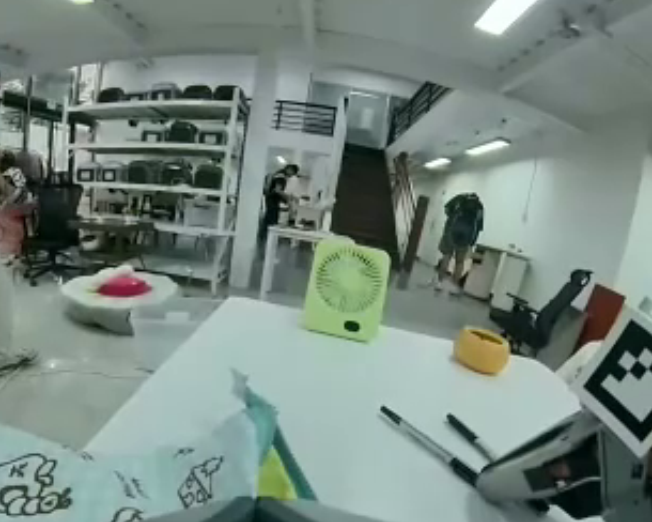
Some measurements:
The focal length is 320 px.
[request] I'm trying to figure out if the spot at x=479, y=133 or the spot at x=471, y=473 is closer to the camera. Which?
[reply] spot at x=471, y=473
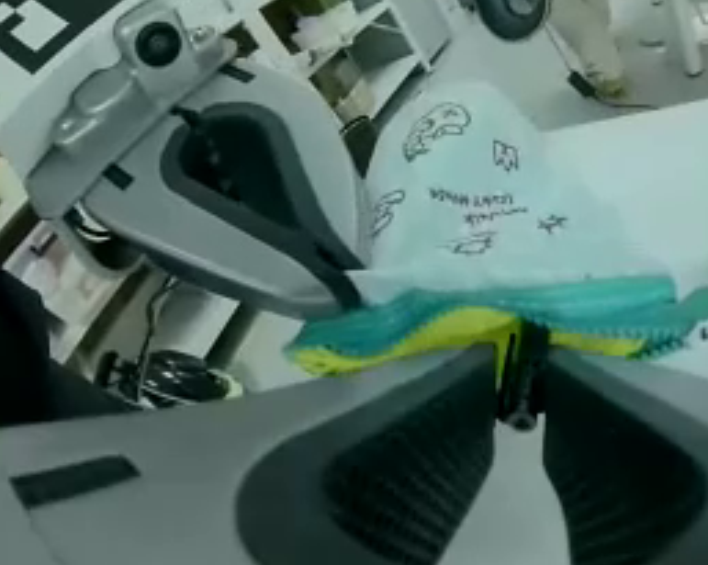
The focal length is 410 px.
[request] I'm trying to figure out if the spot at x=469, y=53 or the spot at x=593, y=114 is closer to the camera. Which?
[reply] spot at x=593, y=114
